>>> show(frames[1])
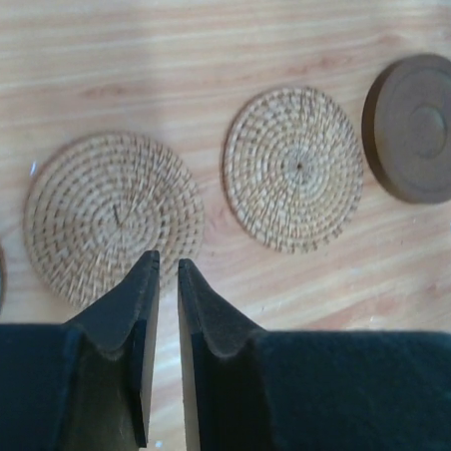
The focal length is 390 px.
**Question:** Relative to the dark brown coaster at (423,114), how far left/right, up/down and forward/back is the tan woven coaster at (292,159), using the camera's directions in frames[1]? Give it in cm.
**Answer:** left by 10.6 cm, then down by 3.8 cm, then back by 3.2 cm

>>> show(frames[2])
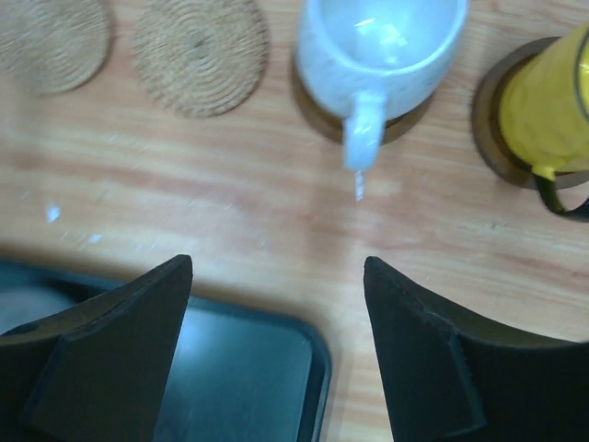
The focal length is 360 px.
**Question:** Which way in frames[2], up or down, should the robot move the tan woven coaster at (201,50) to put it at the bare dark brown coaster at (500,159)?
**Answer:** down

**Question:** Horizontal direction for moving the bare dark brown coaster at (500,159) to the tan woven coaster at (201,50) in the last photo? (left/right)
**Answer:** left

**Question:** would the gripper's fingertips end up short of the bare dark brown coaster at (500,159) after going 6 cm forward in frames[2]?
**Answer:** yes

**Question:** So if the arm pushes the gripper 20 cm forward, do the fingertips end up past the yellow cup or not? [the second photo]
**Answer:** yes

